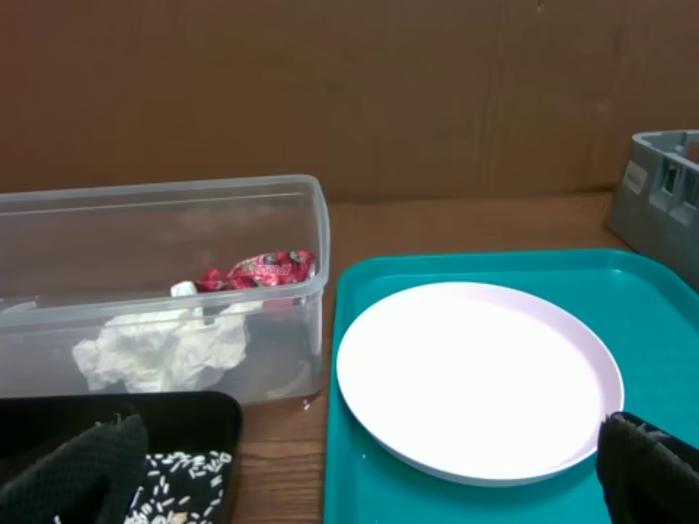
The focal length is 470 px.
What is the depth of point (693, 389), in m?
0.324
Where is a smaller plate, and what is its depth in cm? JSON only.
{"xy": [481, 379], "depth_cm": 33.1}
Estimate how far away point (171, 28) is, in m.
0.511
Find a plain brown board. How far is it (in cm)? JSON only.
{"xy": [409, 99], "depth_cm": 55.8}
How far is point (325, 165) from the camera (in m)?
0.599
